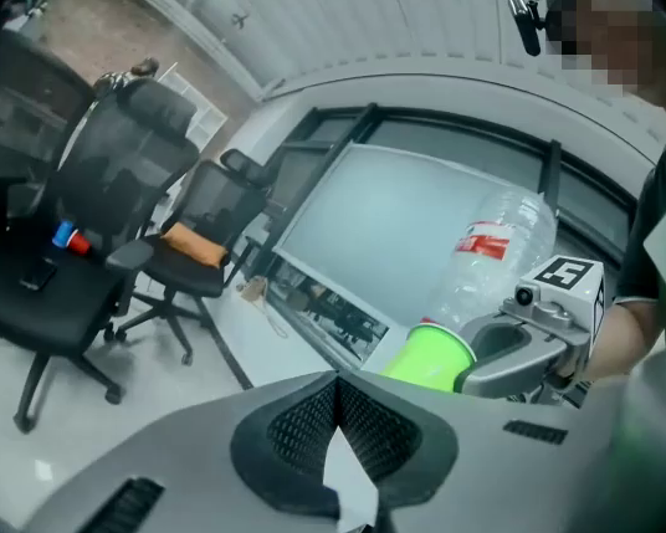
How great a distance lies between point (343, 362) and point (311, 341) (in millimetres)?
247

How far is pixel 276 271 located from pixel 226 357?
819 millimetres

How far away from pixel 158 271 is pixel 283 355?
71.5 cm

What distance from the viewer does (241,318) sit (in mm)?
1064

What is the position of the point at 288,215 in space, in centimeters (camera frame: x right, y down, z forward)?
(-37.5, -44.0, 157.2)

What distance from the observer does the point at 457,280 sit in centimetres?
38.4

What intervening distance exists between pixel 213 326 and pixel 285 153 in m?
2.024

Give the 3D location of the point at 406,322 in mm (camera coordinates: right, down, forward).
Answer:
(419, 312, 990)

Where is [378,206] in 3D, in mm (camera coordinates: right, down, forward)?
(321, -428, 1301)

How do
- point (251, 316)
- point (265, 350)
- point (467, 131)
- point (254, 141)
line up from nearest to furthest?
1. point (265, 350)
2. point (251, 316)
3. point (467, 131)
4. point (254, 141)

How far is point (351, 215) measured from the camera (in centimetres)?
138.1

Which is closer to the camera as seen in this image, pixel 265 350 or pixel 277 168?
pixel 265 350

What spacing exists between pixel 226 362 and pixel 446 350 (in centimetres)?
128.1

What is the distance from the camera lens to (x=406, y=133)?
152.3 centimetres

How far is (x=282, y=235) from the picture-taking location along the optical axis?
1589mm

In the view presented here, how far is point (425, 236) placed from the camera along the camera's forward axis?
109.1cm

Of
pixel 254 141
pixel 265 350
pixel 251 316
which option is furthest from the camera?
pixel 254 141

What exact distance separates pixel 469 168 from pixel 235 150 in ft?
5.234

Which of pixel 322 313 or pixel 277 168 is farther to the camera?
pixel 277 168

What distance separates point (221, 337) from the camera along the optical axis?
1088 millimetres

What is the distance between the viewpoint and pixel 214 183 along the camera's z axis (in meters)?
1.056

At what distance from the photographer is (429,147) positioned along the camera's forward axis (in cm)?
137.0

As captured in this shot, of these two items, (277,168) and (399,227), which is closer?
(399,227)
